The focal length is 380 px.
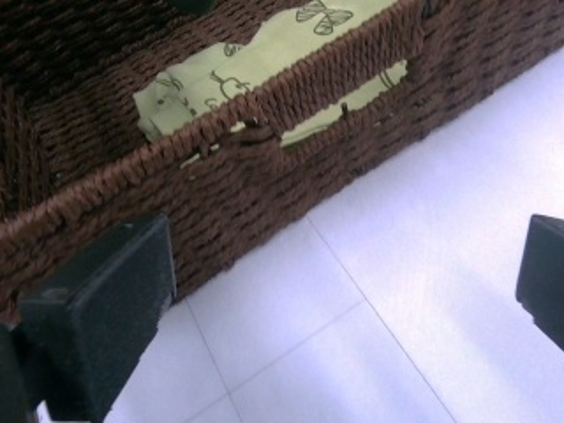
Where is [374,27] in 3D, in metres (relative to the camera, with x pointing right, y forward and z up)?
(0.038, 0.154, 0.075)

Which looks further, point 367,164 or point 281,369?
point 367,164

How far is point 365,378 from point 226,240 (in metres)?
0.106

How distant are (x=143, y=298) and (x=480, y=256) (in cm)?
18.7

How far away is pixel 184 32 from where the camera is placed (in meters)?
0.370

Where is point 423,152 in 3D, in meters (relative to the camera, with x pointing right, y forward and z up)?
(0.093, 0.244, 0.039)

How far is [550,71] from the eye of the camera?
247 millimetres

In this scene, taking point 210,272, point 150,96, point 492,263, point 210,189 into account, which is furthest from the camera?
point 150,96

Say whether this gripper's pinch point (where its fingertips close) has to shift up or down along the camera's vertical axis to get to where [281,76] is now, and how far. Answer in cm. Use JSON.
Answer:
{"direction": "up", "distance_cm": 6.2}

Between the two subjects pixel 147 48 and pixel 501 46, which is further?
pixel 147 48

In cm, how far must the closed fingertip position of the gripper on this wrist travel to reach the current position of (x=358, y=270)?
11.6

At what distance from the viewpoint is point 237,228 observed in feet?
0.724

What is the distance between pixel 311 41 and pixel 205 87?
0.086 m

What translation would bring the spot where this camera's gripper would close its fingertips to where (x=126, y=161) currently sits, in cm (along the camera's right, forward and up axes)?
(-7.5, 3.5, 2.7)

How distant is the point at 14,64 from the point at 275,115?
0.957 feet

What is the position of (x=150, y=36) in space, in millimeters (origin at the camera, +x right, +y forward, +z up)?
(-124, 372, 167)

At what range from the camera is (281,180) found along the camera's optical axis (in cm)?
21.3

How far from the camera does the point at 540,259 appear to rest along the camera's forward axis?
3.28 inches

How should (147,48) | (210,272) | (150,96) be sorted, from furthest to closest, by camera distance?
1. (147,48)
2. (150,96)
3. (210,272)

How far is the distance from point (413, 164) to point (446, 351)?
11.5 cm

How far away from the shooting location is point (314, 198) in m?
0.236

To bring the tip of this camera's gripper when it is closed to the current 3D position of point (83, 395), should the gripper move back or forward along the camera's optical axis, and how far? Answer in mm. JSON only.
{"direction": "back", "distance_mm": 47}

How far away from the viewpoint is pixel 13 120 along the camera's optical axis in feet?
1.018

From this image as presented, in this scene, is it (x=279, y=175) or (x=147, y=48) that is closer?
(x=279, y=175)

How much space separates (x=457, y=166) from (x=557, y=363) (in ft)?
0.396

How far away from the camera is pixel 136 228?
3.43 inches

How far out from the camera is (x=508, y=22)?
0.203 meters
